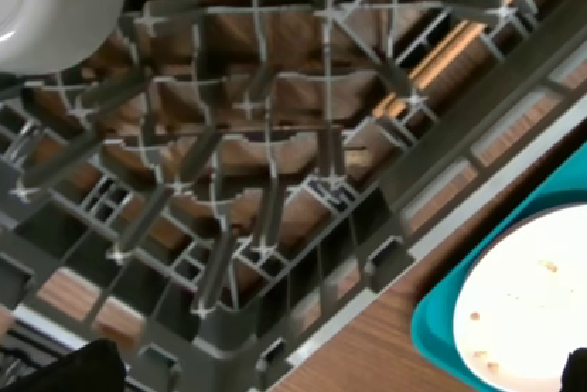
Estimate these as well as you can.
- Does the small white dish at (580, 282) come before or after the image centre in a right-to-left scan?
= before
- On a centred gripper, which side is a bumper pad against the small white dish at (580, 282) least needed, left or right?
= left
